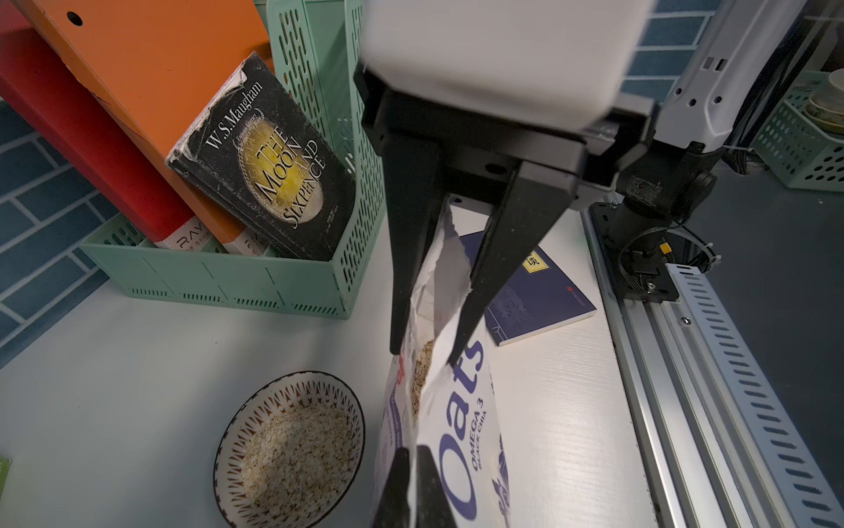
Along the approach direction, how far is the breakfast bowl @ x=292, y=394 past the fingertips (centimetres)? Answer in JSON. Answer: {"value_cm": 13.1}
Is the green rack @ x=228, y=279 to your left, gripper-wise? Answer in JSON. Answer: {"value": true}
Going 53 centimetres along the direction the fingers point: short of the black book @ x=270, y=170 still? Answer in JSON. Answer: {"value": false}
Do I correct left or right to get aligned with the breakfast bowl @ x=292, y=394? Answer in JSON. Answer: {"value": "left"}
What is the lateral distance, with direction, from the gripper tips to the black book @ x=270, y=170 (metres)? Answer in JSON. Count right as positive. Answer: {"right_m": -0.145}
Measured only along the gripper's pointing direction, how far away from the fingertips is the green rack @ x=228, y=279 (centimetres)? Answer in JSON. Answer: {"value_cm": 24.5}
